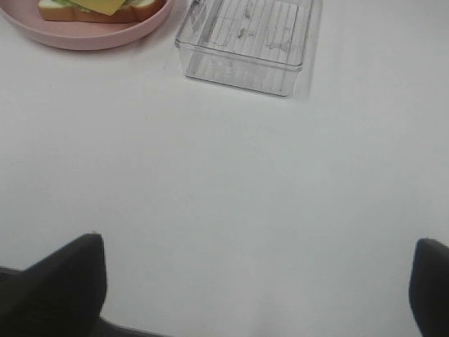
What forward distance along the approach axis separates the fingertips from the bread slice? Answer in cm. Return JSON. Answer: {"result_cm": 41.2}
how far left right up down to get on the bread slice
Answer in cm. Return JSON. Count right and down as positive. Answer: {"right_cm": -12.6, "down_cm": -7.3}
